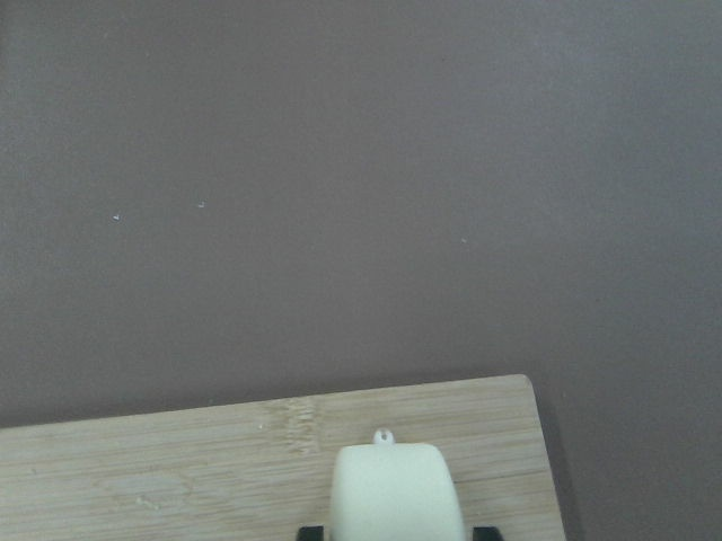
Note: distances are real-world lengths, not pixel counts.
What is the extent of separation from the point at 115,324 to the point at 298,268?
0.08 meters

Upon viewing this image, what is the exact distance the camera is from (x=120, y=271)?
0.716 feet

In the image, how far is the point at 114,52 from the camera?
0.26m

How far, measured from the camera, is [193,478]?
6.91 inches

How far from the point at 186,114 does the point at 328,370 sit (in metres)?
0.14

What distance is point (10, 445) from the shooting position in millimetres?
178

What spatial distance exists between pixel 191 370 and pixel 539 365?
138mm

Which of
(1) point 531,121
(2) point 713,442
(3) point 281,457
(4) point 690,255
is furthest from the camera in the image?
(1) point 531,121

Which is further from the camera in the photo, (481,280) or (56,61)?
(56,61)

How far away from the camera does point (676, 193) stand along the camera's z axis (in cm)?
24.0

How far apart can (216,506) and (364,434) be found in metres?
0.05

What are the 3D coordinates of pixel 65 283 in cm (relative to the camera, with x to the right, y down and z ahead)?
(-12.2, 0.4, 21.6)

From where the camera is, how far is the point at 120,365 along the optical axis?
205 millimetres

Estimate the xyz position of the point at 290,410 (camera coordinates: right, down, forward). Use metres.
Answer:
(-0.025, 0.048, 0.184)

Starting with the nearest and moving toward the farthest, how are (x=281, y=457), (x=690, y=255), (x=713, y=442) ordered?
(x=281, y=457), (x=713, y=442), (x=690, y=255)

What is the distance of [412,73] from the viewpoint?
0.26 meters

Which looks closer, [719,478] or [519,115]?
[719,478]

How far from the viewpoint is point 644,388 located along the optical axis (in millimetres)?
209

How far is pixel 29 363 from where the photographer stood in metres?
0.20

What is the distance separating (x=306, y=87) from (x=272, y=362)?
0.438ft

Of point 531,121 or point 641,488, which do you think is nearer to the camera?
point 641,488

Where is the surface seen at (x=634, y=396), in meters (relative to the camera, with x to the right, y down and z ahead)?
(0.108, 0.049, 0.208)

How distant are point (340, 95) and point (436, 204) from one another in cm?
7.2
